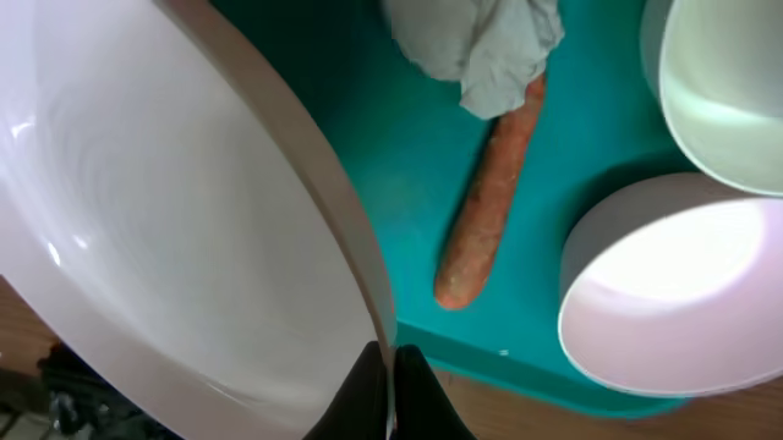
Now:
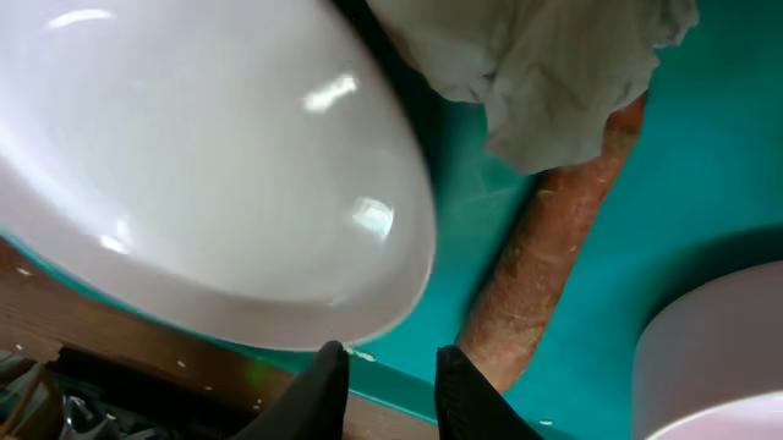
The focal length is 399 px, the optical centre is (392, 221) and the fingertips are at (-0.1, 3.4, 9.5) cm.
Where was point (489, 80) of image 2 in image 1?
[461, 65]
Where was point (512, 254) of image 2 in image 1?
[475, 186]
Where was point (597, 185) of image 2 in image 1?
[523, 131]
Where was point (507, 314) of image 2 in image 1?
[475, 230]
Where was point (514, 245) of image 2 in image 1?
[476, 180]
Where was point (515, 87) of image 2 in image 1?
[476, 66]
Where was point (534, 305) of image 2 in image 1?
[492, 221]
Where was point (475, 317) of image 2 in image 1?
[451, 241]
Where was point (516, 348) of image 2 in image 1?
[482, 256]
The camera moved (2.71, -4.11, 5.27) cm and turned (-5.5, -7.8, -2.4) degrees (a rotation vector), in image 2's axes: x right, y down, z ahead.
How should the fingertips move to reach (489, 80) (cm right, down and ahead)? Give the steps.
In image 1: (461, 65)
Lens distortion: small
With the camera's turn undone = (461, 65) rotated by (5.5, 7.8, 2.4) degrees = (531, 17)
Disparity in y = 17 - 80 = -63 px
Pixels from centre = 17 - 221 = -204 px
Depth = (focal length * move down - pixels from centre * move ahead) / disparity = (399 * (-4.11) - (-204) * 5.27) / (-63) = (-1639.89 - (-1075.08)) / (-63) = -564.81 / (-63) = 9.0 cm
Right of the camera = (x - centre x) * depth / focal length = (489 - 392) * 9.0 / 399 = 2.2 cm
Down from the camera = (y - centre y) * depth / focal length = (80 - 221) * 9.0 / 399 = -3.2 cm
From the fingertips = (right, down, depth) - fingertips = (2.2, -3.2, 9.0) - (-0.1, 3.4, 9.5) = (2.3, -6.6, -0.5) cm
Would closing now pinch that exact spot? no
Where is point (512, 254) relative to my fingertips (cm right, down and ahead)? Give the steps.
In image 1: (475, 186)
Lens distortion: small
With the camera's turn undone = (475, 186) rotated by (5.5, 7.8, 2.4) degrees = (538, 150)
Disparity in y = 150 - 254 = -104 px
Pixels from centre = 150 - 221 = -71 px
Depth = (focal length * move down - pixels from centre * move ahead) / disparity = (399 * (-4.11) - (-71) * 5.27) / (-104) = (-1639.89 - (-374.17)) / (-104) = -1265.72 / (-104) = 12.2 cm
Right of the camera = (x - centre x) * depth / focal length = (512 - 392) * 12.2 / 399 = 3.7 cm
Down from the camera = (y - centre y) * depth / focal length = (254 - 221) * 12.2 / 399 = 1.0 cm
From the fingertips = (right, down, depth) - fingertips = (3.7, 1.0, 12.2) - (-0.1, 3.4, 9.5) = (3.8, -2.4, 2.7) cm
Would closing now pinch that exact spot? no
